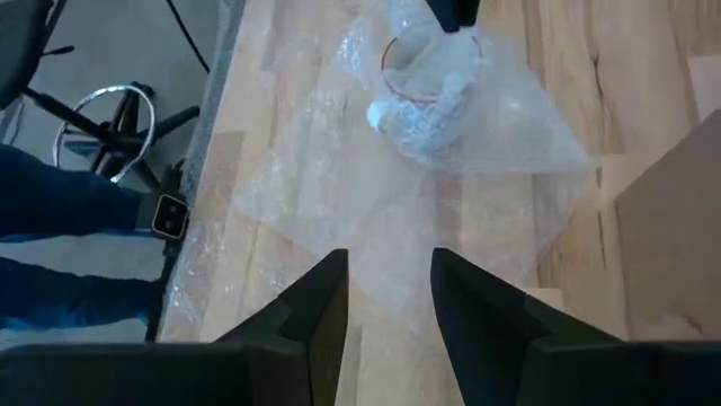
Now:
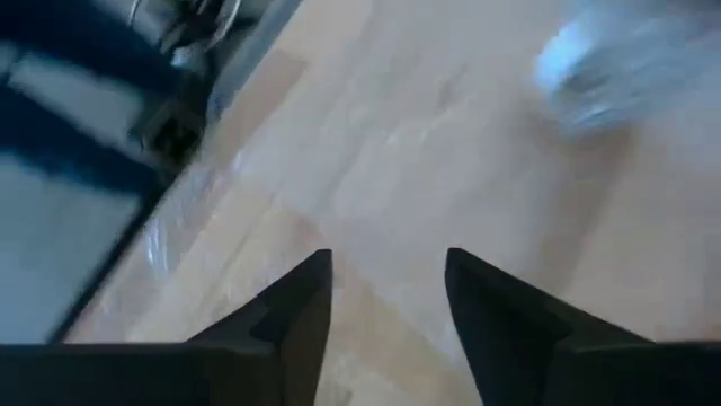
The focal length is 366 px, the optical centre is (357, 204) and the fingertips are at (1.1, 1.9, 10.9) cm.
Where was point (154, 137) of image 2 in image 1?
[156, 221]
